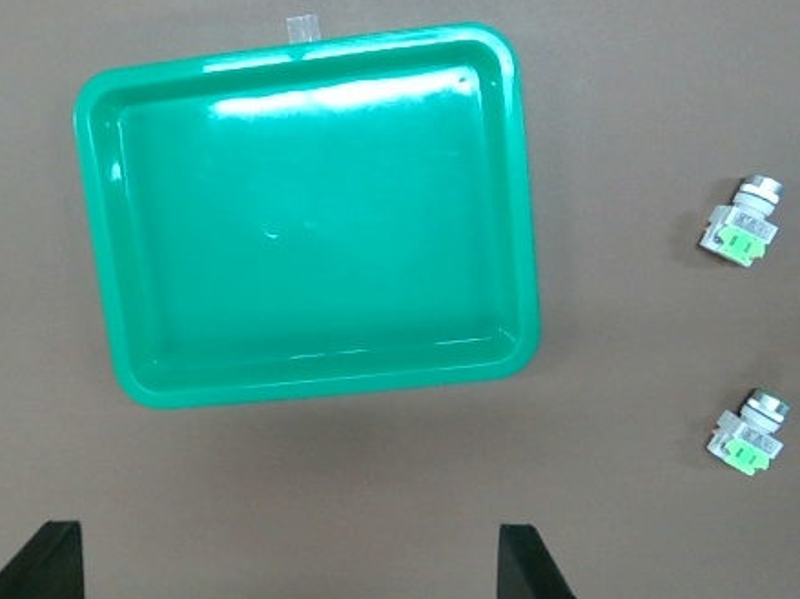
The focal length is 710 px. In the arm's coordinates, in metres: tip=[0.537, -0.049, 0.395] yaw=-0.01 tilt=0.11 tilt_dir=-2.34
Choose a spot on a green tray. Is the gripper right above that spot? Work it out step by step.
Green tray: pixel (308, 210)
Spot straight below the gripper: (363, 266)
Gap right in the image: about -0.042 m
Gap up in the image: about 0.045 m
Image right, in the arm's axes = (cos(yaw), sin(yaw)) = (cos(-0.01), sin(-0.01)) = (1.000, -0.010)
Image up, in the arm's axes = (-sin(yaw), cos(yaw)) = (0.010, 1.000)
Move = gap right * image right + gap up * image up = -0.042 * (1.000, -0.010) + 0.045 * (0.010, 1.000) = (-0.042, 0.045) m
Goal = tip + move = (0.537, -0.049) + (-0.042, 0.045) = (0.495, -0.004) m
Distance to move = sqrt((-0.042)^2 + 0.045^2) = 0.062 m
Lined up (within 0.02 m)? 0.062 >= 0.02, so no
